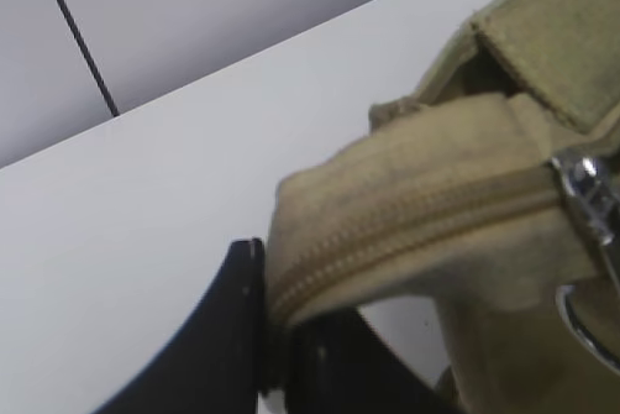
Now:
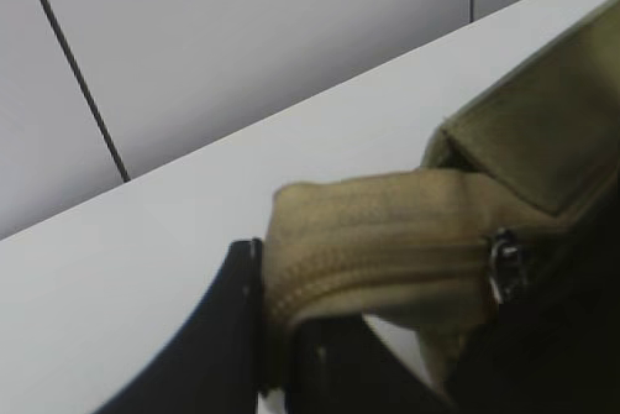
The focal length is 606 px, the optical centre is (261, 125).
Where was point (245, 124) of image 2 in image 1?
[239, 57]
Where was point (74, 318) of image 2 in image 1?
[63, 253]
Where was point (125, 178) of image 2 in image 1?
[114, 112]
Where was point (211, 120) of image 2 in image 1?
[204, 53]
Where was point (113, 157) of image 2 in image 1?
[101, 92]
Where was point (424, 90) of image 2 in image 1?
[429, 20]
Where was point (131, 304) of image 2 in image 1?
[122, 239]
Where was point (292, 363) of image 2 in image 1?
on the gripper
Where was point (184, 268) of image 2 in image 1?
[177, 203]
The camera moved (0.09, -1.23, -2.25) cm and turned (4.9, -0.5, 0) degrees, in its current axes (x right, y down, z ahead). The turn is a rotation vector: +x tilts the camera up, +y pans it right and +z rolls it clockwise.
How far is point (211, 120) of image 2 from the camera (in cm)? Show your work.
In image 1: (204, 53)
Lens distortion: small
Corrected for the turn = (204, 53) rotated by (-4.9, 0.5, 0) degrees = (210, 105)
Parallax in y = 105 - 120 = -15 px
Pixels from centre = 105 - 125 = -20 px
Depth = (focal length * move down - pixels from centre * move ahead) / parallax = (606 * (-1.23) - (-20) * (-2.25)) / (-15) = (-745.38 - 45) / (-15) = -790.38 / (-15) = 52.7 cm
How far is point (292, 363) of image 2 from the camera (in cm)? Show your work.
In image 1: it moves with the camera, so can't triangulate
Depth ~ 8.7 cm
